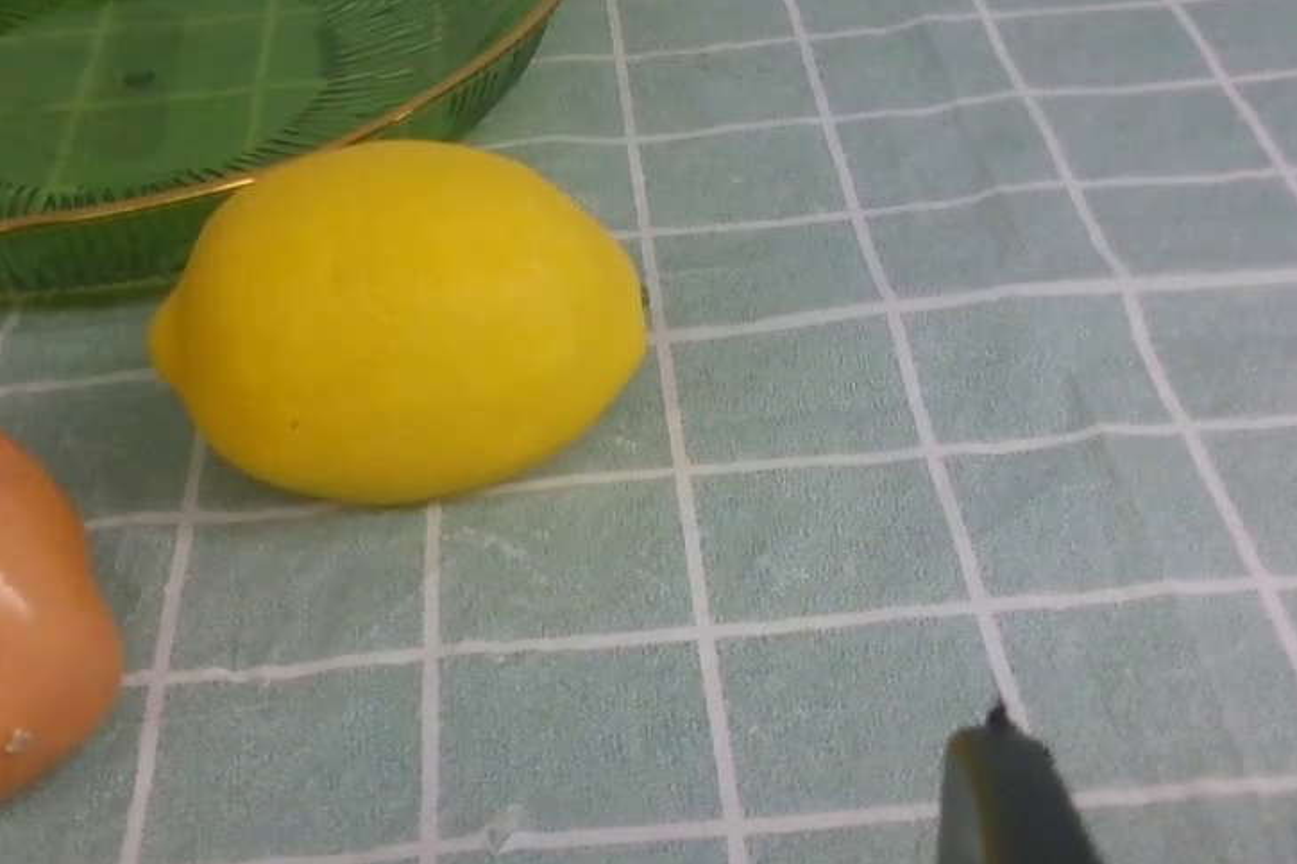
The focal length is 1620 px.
the lemon span across (centimeters): 8
distance from camera to the lemon (centimeters): 27
